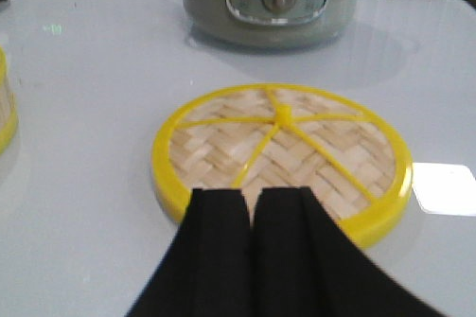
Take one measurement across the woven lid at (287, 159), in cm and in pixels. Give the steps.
Real size ≈ 21.2 cm
Endpoints: (154, 141), (410, 177)
Apparent size = √((410 - 154)² + (177 - 141)²) = 259 px
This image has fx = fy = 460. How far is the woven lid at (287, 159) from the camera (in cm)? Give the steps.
Distance from the camera = focal length · real size / apparent size = 460 · 21.2 / 259 = 37.7 cm
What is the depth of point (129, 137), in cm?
43.9
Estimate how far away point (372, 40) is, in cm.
67.1
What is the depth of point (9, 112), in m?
0.428
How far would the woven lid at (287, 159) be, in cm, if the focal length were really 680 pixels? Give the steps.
Distance from the camera = focal length · real size / apparent size = 680 · 21.2 / 259 = 55.7 cm
